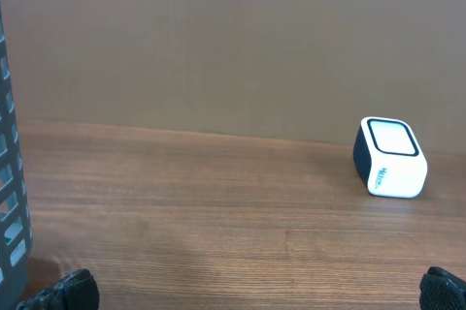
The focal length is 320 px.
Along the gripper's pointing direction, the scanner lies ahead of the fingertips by 36.1cm.
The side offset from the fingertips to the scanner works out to 19.4cm to the right.
